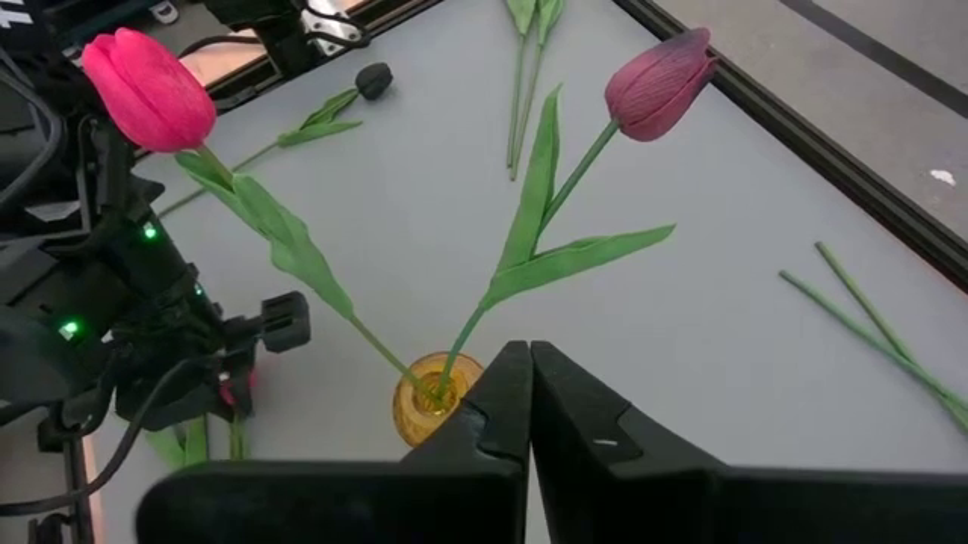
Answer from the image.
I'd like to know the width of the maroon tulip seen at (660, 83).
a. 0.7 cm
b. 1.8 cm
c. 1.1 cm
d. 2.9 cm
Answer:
d.
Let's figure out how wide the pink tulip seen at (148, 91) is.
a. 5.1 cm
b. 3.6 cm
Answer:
b.
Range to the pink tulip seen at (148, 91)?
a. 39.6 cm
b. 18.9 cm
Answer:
b.
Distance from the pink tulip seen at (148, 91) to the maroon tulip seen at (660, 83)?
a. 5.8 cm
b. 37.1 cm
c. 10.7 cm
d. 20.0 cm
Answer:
d.
